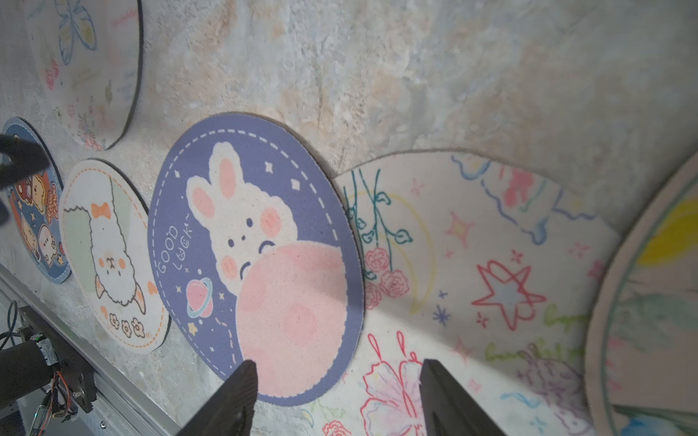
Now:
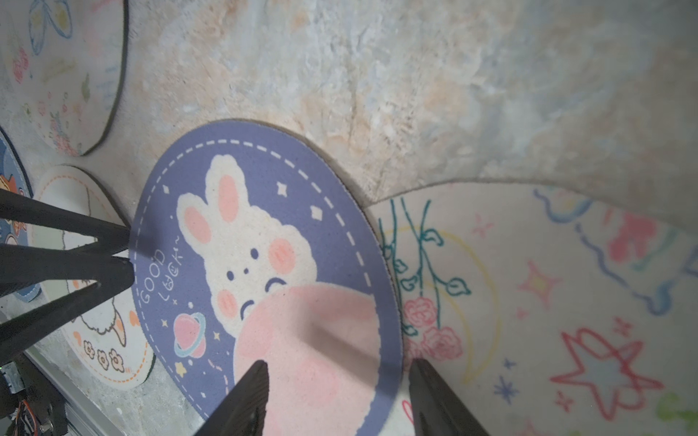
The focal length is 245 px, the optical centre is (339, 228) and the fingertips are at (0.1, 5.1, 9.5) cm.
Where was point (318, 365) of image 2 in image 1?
[301, 309]
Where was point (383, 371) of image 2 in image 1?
[350, 309]
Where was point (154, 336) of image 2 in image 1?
[170, 301]
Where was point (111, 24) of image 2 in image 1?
[128, 37]
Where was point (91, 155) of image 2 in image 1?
[114, 149]
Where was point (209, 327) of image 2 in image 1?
[215, 289]
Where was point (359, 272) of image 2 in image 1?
[328, 229]
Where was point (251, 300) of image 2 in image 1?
[248, 262]
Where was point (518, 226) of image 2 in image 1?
[442, 185]
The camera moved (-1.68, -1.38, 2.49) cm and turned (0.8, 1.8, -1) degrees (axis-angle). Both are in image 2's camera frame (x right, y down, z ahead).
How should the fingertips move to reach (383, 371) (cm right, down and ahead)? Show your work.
Same point in image 1: (350, 309)
Lens distortion: small
Corrected for the turn = (350, 309) rotated by (-0.8, -1.8, 1) degrees = (341, 313)
Disparity in y = 313 - 371 = -58 px
Pixels from centre = 313 - 228 = 85 px
Depth = (focal length * move down - pixels from centre * move ahead) / disparity = (245 * (-1.38) - 85 * 2.49) / (-58) = (-338.1 - 211.65) / (-58) = -549.75 / (-58) = 9.5 cm
Right of the camera: about 1.7 cm
Down from the camera: about 5.2 cm
From the fingertips = (right, down, depth) - fingertips = (1.7, 5.2, 9.5) - (0.1, 5.1, 9.5) = (1.6, 0.1, 0.0) cm
Between the fingers? yes
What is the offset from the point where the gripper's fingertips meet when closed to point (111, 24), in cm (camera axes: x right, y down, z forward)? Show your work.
Same point in image 1: (128, 37)
Lens distortion: small
Corrected for the turn = (128, 37) rotated by (-0.8, -1.8, 1) degrees = (120, 33)
Disparity in x = 120 - 111 = 9 px, too small to triangulate
Depth by eye: about 13.8 cm
Right of the camera: about -12.9 cm
Down from the camera: about -10.8 cm
From the fingertips = (right, down, depth) - fingertips = (-12.9, -10.8, 13.8) - (0.1, 5.1, 9.5) = (-13.0, -15.9, 4.3) cm
Between the fingers? no
